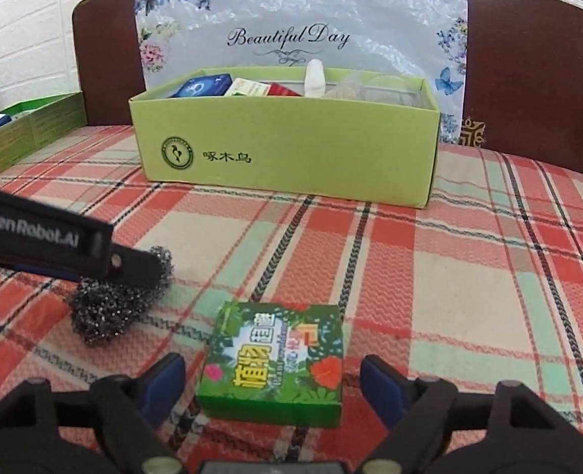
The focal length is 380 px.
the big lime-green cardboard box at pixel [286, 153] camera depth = 30.8 cm.
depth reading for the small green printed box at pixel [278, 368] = 13.8 cm.
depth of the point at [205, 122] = 30.8 cm.
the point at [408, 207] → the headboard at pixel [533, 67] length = 30.3 cm.
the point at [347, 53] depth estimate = 44.5 cm.
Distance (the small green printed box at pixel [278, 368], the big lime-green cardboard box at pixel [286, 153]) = 20.8 cm.
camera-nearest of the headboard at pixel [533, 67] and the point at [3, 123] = The headboard at pixel [533, 67].
